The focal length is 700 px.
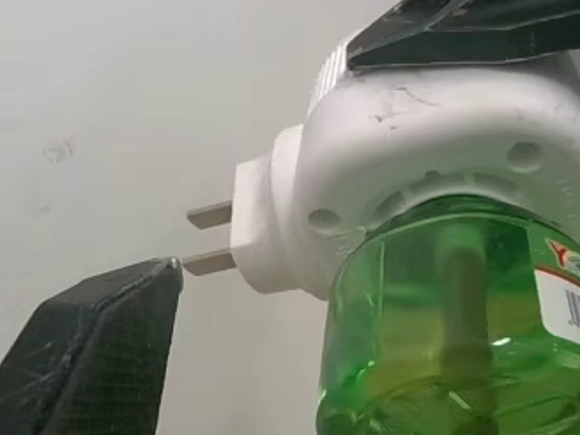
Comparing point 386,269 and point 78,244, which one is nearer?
point 386,269

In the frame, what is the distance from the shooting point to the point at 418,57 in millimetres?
105

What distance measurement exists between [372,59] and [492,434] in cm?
5.8

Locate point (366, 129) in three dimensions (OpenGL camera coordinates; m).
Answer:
(0.011, 0.013, -0.101)

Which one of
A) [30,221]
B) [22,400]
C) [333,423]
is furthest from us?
[30,221]

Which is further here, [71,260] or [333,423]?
[71,260]

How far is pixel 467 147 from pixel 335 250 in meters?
0.028

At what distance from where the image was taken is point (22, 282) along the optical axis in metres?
0.201

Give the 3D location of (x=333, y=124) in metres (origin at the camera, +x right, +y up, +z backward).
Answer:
(0.007, 0.014, -0.104)

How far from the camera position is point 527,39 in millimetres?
100

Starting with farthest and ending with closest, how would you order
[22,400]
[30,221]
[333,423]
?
[30,221] > [333,423] > [22,400]

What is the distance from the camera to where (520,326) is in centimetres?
8.5

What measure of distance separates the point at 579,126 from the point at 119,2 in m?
0.189

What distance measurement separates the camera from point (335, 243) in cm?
11.2

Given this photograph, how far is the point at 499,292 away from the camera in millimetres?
89

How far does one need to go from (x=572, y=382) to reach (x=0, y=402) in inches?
2.58

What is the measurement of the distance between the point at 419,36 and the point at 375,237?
0.031 m

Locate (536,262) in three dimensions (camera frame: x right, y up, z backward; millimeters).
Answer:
(33, -6, -91)

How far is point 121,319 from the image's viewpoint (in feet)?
0.266

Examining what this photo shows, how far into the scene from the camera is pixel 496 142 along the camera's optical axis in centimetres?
9.7

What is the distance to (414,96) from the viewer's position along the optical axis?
102 millimetres

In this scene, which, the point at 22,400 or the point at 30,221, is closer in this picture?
the point at 22,400

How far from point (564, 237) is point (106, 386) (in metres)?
0.064
